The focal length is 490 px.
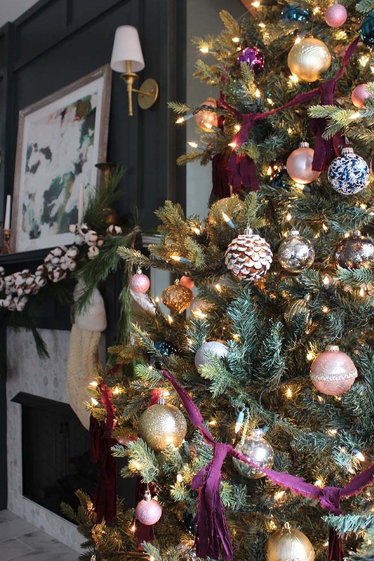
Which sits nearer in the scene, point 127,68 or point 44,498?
point 127,68

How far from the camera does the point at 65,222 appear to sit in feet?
8.14

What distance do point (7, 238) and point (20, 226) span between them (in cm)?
13

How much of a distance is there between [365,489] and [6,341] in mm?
2422

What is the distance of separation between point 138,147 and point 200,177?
1.02ft

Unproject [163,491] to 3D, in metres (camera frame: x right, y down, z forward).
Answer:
(-0.05, 0.45, 1.03)

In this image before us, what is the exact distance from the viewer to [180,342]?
3.81ft

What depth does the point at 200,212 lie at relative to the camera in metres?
2.15

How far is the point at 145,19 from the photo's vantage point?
220cm

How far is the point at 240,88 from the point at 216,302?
478 mm

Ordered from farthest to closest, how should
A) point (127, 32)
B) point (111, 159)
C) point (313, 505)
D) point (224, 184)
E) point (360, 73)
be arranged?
point (111, 159)
point (127, 32)
point (224, 184)
point (360, 73)
point (313, 505)

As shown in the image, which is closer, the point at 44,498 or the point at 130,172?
the point at 130,172

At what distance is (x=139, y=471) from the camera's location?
0.89 m

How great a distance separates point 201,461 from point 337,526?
0.24 metres

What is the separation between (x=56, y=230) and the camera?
100.0 inches

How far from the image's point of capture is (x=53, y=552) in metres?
2.38

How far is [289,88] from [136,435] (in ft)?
2.87

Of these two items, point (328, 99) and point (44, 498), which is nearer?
point (328, 99)

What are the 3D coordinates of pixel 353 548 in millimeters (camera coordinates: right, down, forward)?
(323, 519, 935)

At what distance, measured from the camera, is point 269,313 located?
3.57 ft

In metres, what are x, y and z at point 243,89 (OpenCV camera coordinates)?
(0.12, -0.42, 1.08)

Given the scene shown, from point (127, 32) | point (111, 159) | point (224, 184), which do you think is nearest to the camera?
point (224, 184)

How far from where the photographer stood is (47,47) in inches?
107
